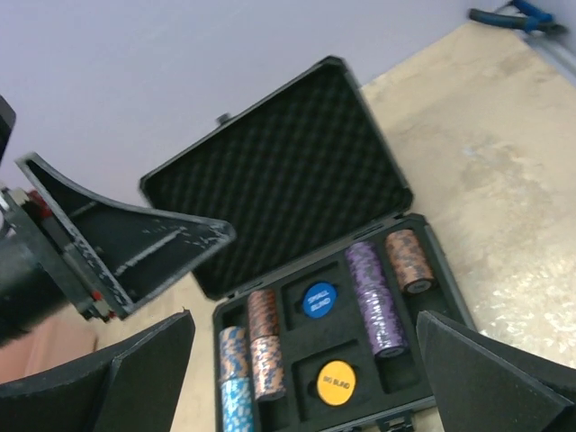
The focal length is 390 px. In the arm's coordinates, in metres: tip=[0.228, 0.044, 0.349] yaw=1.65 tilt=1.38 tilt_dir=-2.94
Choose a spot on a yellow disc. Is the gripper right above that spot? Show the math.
Yellow disc: at (337, 380)
Spot straight below the gripper: (482, 424)
Offset right in the picture: about -0.141 m
Offset up in the picture: about 0.053 m
Picture right, in the arm's axes = (cos(yaw), sin(yaw)) = (cos(1.65), sin(1.65)) = (-0.079, 0.997)
Picture up, in the arm's axes = (-sin(yaw), cos(yaw)) = (-0.997, -0.079)
Move = offset right * picture right + offset up * picture up = -0.141 * (-0.079, 0.997) + 0.053 * (-0.997, -0.079) = (-0.042, -0.145) m
New position = tip + move = (0.228, 0.044) + (-0.042, -0.145) = (0.186, -0.101) m
Distance to move = sqrt((-0.042)^2 + (-0.145)^2) = 0.151 m
Lined up (within 0.02 m)? 0.151 >= 0.02, so no
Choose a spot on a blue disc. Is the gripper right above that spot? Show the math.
Blue disc: at (319, 301)
Spot straight below the gripper: (482, 424)
Offset right in the picture: about -0.160 m
Offset up in the picture: about 0.153 m
Picture right, in the arm's axes = (cos(yaw), sin(yaw)) = (cos(1.65), sin(1.65)) = (-0.079, 0.997)
Picture up, in the arm's axes = (-sin(yaw), cos(yaw)) = (-0.997, -0.079)
Move = offset right * picture right + offset up * picture up = -0.160 * (-0.079, 0.997) + 0.153 * (-0.997, -0.079) = (-0.140, -0.172) m
New position = tip + move = (0.228, 0.044) + (-0.140, -0.172) = (0.088, -0.128) m
Distance to move = sqrt((-0.140)^2 + (-0.172)^2) = 0.222 m
Lined up (within 0.02 m)? 0.222 >= 0.02, so no
